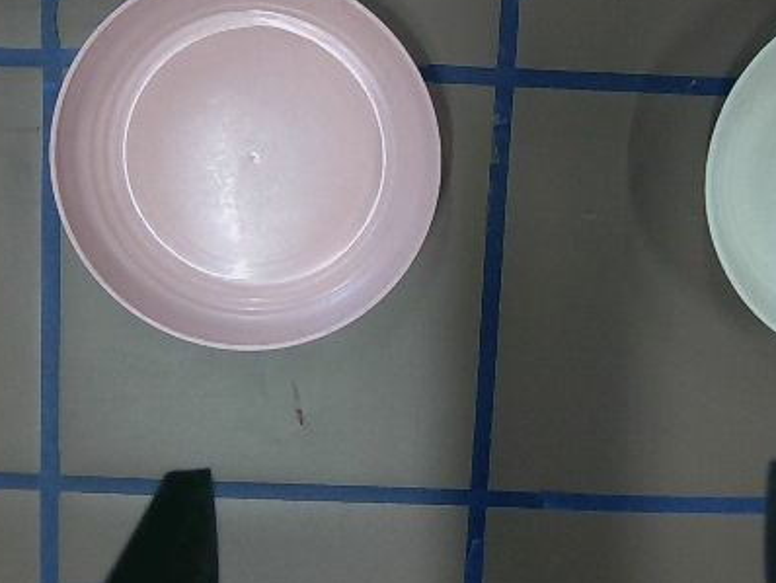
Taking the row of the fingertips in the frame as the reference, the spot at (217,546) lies below it.
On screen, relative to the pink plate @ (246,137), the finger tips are lower.
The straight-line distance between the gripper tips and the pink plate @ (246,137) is 35.6 centimeters.
